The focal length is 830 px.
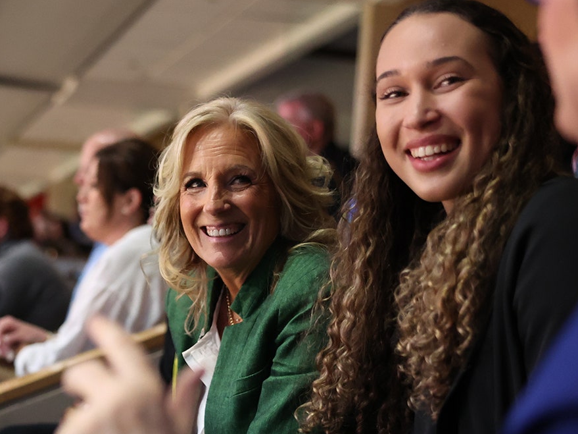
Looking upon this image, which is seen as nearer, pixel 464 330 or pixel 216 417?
pixel 464 330

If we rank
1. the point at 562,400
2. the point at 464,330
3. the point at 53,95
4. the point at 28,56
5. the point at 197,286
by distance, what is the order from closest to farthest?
the point at 562,400, the point at 464,330, the point at 197,286, the point at 28,56, the point at 53,95

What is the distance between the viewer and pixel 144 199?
3.51 m

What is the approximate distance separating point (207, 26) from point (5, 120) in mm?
6244

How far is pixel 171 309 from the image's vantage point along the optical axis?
226 cm

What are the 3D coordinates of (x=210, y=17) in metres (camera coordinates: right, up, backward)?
(-0.72, 1.83, -7.65)

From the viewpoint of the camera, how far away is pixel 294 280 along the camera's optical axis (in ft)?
5.95

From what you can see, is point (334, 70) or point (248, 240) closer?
point (248, 240)

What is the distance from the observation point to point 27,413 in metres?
2.89

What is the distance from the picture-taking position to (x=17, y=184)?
71.0ft

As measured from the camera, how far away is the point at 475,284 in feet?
3.81

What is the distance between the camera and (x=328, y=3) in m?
7.08

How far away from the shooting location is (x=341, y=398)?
1433 mm

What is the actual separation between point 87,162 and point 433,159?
2578 millimetres

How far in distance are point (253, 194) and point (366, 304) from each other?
0.64 m

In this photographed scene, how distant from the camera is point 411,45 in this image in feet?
4.47

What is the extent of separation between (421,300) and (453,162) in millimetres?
229

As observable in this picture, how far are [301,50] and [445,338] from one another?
7.36m

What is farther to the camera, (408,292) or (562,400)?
(408,292)

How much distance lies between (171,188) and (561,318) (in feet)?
4.15

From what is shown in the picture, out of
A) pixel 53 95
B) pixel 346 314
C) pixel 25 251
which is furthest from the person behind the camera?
pixel 53 95

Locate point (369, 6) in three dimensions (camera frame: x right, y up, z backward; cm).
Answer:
(65, 169, -665)

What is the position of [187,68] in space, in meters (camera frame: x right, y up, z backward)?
(-1.19, 1.73, -9.73)
